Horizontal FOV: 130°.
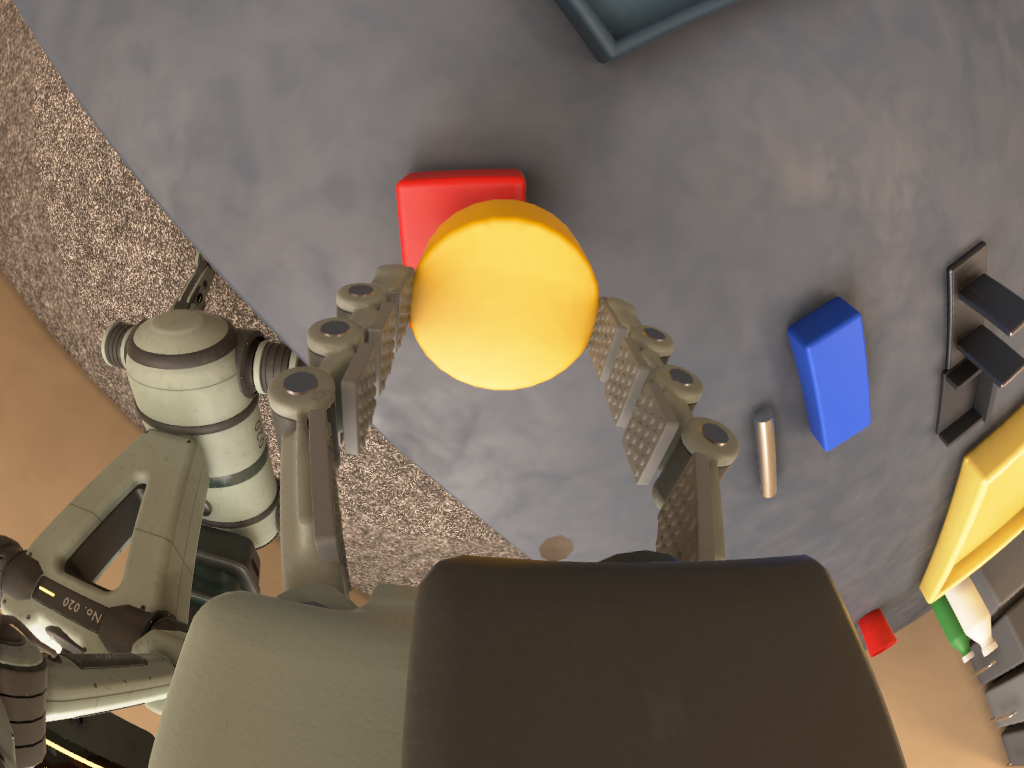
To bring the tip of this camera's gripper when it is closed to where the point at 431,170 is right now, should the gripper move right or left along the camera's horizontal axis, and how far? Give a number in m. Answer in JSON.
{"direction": "left", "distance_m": 0.039}

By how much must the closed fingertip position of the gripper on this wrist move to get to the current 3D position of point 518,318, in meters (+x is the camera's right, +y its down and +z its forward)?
(0.005, -0.005, 0.012)

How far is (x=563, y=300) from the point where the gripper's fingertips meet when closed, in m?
0.025

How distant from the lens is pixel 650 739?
17mm

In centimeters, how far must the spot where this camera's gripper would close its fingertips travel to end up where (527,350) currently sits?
2.2

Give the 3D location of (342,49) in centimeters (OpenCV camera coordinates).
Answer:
(-8.4, -16.5, 16.9)

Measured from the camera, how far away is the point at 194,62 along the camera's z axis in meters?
0.158

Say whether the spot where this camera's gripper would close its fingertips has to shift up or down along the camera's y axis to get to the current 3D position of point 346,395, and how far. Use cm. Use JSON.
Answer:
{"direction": "down", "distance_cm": 2.1}

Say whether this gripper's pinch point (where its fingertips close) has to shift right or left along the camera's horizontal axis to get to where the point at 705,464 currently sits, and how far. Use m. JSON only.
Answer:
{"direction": "right", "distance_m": 0.045}

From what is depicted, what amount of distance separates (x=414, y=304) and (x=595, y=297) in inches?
2.54

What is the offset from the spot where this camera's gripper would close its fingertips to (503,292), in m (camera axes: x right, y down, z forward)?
(-0.001, -0.014, 0.006)

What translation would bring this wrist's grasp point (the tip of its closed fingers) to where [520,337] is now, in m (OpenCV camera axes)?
(0.005, 0.001, 0.017)

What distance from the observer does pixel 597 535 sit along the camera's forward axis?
1.267 feet

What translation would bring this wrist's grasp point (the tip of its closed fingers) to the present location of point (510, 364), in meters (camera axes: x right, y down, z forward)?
(0.002, 0.011, 0.024)

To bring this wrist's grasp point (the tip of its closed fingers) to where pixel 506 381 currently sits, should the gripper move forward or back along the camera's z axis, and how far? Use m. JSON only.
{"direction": "forward", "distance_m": 0.028}

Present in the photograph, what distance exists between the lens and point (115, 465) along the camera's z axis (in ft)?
1.716

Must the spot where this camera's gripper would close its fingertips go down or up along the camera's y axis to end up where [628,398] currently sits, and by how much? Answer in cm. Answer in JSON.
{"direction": "down", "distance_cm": 2.2}

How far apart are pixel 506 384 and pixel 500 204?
6.9cm

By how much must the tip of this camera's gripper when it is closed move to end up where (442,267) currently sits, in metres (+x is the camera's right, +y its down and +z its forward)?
(-0.021, -0.021, 0.000)

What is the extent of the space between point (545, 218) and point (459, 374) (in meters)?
0.067
